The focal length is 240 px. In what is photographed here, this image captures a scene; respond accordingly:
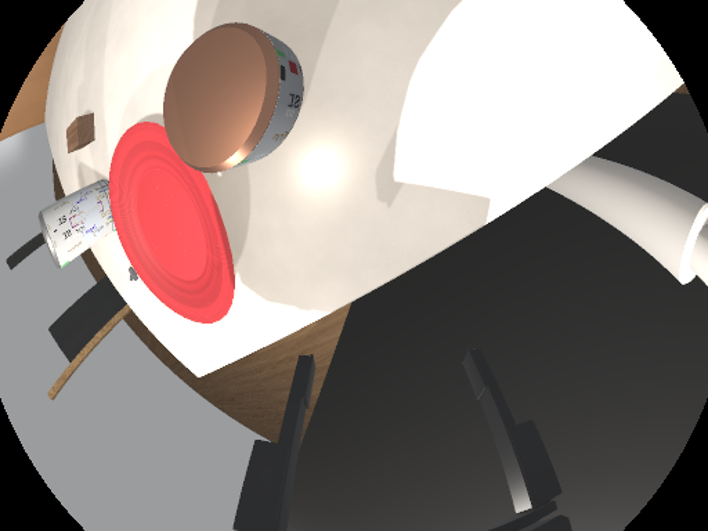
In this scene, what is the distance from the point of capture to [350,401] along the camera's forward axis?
507mm

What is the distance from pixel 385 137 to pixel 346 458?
52.7cm

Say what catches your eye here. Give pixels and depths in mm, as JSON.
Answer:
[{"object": "plate", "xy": [170, 226], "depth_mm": 168}, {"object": "can", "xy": [231, 97], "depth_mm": 78}]

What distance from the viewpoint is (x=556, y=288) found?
0.332 meters

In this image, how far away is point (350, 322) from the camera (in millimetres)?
836

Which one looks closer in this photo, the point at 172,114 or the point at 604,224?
the point at 172,114

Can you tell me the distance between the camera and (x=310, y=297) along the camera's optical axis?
0.176 m

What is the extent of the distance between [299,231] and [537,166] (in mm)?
150

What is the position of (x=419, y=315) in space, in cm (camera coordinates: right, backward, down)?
(17.4, -59.7, 13.4)

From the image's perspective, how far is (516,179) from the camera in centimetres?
10.1

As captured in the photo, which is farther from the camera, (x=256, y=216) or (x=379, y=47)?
(x=256, y=216)

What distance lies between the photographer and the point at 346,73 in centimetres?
9.3

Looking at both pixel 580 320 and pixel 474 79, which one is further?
pixel 580 320

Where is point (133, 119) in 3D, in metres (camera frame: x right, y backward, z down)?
(-0.210, -0.121, -0.139)

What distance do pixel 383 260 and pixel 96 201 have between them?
322 mm

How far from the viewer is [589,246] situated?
0.311 m

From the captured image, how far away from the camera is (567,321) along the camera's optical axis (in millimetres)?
271

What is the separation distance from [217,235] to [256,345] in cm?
14.0
